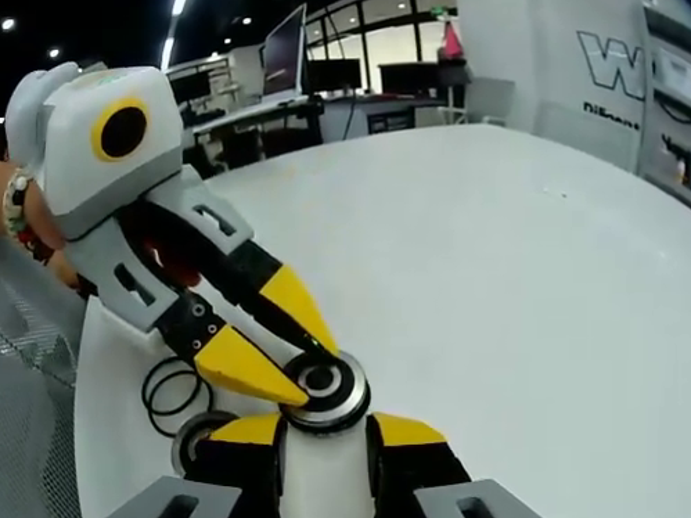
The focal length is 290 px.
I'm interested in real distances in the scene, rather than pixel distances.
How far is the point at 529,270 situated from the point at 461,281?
67mm

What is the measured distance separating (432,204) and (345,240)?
0.122 metres

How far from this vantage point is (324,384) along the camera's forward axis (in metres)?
0.121

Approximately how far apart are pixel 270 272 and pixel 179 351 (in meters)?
0.054

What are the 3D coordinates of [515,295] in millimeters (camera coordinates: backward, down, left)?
(-186, 25, -124)

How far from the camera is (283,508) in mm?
88

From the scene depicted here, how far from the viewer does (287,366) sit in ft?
0.430

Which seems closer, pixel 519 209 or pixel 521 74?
pixel 519 209

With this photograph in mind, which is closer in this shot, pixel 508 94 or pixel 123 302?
pixel 123 302

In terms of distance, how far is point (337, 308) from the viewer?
0.628 feet

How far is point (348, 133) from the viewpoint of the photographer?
73.19 inches

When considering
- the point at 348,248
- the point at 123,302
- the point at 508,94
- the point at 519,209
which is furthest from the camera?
the point at 508,94

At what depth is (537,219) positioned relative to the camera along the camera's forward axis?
0.280 m

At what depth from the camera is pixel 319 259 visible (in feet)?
0.793

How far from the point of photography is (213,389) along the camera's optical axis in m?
0.140

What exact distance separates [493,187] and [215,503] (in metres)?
0.423

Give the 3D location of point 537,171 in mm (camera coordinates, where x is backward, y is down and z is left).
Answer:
(-432, -162, -352)

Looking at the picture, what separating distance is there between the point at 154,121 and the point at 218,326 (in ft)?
0.292

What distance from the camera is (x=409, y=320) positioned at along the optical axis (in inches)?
6.99

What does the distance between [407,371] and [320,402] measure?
54 mm

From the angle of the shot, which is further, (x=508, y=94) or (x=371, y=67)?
(x=371, y=67)

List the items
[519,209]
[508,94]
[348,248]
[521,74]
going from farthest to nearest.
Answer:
[508,94] → [521,74] → [519,209] → [348,248]

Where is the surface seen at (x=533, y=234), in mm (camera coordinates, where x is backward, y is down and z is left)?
(-253, -26, -192)
